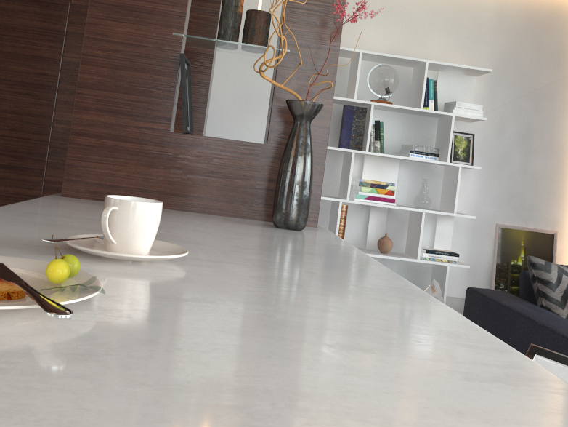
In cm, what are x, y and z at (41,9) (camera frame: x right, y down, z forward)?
(-114, -95, 291)

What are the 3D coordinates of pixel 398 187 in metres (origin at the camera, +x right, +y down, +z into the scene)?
(0.87, -0.20, 4.92)

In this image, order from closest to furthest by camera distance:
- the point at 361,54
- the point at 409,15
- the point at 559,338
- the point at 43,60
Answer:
1. the point at 559,338
2. the point at 43,60
3. the point at 361,54
4. the point at 409,15

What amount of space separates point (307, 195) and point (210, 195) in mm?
4298

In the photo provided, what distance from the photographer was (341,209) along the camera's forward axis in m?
4.65

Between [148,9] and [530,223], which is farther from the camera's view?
[530,223]

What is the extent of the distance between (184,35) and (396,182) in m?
3.34

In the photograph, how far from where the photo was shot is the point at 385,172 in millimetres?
4871

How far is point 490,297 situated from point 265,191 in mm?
1309

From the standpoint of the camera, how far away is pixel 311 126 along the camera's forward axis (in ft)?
6.04

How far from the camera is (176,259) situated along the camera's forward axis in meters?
1.00

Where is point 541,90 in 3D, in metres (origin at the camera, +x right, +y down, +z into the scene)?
(2.02, -0.96, 4.98)

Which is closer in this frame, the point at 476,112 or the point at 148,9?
the point at 148,9

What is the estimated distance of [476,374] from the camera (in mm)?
600

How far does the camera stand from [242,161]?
6.00ft

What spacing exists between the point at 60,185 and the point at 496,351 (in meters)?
2.63

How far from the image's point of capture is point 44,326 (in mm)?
568

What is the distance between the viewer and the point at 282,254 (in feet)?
3.96

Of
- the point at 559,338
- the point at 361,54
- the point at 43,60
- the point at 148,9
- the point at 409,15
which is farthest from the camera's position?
the point at 409,15

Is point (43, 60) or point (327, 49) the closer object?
point (327, 49)

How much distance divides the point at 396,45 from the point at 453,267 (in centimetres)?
176

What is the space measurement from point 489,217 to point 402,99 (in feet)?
3.73

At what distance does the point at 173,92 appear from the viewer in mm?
1791
